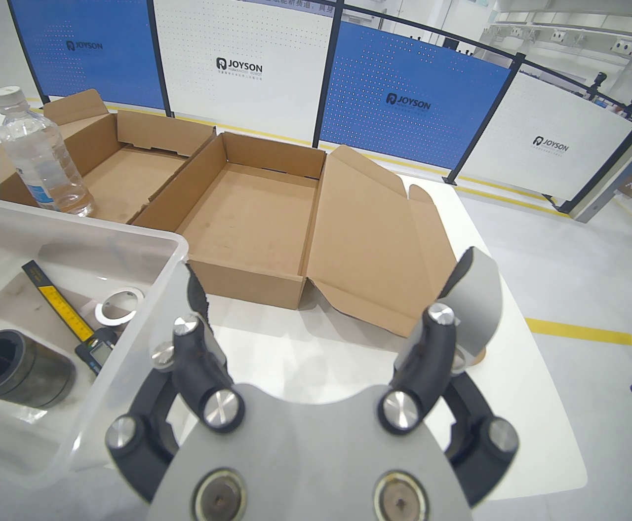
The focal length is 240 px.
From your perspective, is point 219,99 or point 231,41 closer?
point 231,41

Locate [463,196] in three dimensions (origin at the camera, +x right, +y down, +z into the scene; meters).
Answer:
(1.399, -0.505, 2.198)

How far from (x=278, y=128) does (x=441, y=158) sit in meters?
1.631

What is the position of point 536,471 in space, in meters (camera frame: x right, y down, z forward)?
(0.232, 0.233, 0.215)

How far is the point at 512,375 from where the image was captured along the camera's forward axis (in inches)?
11.24

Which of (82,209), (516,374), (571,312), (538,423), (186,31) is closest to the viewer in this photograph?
(538,423)

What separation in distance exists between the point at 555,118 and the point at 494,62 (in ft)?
2.394

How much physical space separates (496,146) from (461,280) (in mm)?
2803

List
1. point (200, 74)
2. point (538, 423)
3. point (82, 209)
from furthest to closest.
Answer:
point (200, 74) > point (82, 209) > point (538, 423)

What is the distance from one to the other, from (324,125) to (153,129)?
2.047 metres

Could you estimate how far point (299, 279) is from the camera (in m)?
0.257

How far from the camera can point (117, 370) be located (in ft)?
0.482

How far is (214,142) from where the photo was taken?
0.438 m

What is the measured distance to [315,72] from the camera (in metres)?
1.936

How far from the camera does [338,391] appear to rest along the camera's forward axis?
0.815ft

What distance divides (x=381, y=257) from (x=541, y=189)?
10.181 ft

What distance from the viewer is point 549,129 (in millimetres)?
1947

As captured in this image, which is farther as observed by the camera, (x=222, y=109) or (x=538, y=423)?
(x=222, y=109)

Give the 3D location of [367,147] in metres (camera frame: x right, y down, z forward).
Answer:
(0.518, -1.016, 2.337)

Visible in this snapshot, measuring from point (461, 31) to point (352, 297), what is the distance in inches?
135.17

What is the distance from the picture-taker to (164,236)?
0.228 meters

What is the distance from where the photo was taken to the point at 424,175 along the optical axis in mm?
2423

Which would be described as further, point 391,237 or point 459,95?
point 459,95
